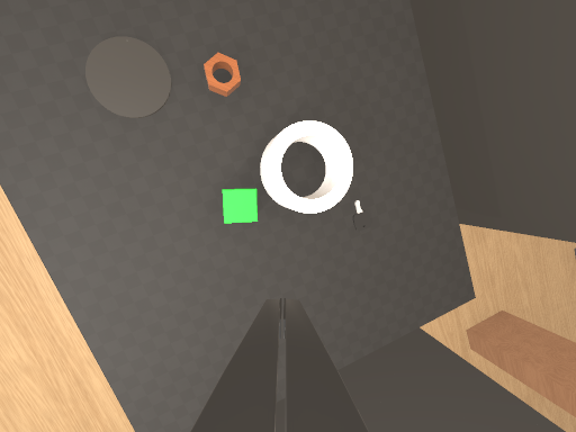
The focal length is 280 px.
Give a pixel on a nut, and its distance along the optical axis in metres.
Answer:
[226, 65], 0.333 metres

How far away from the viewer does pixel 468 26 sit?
1.970ft

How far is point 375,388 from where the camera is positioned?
606mm

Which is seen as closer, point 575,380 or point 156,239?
point 156,239

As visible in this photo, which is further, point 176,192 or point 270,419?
point 176,192

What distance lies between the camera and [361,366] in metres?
0.677

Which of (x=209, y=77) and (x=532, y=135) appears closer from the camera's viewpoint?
(x=209, y=77)

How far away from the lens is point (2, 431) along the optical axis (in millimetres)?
1052

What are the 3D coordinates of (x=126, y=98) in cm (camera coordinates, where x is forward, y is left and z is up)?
(31.8, 18.6, 13.6)

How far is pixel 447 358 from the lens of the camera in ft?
2.031

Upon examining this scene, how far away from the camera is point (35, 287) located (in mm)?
1025

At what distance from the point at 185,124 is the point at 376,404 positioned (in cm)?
63.4

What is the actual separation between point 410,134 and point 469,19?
403 mm

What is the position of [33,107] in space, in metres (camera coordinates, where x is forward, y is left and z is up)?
(0.301, 0.278, 0.119)

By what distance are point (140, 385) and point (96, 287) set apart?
14.3cm

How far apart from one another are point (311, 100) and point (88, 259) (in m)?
0.345

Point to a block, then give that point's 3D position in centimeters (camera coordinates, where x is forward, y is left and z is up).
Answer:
[240,205], at (32.8, 5.7, 1.3)

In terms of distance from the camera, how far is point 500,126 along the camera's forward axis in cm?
61.5

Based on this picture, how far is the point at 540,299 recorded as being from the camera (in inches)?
66.16

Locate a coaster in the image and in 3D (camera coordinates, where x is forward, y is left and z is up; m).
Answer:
(128, 77), at (0.316, 0.183, 0.159)
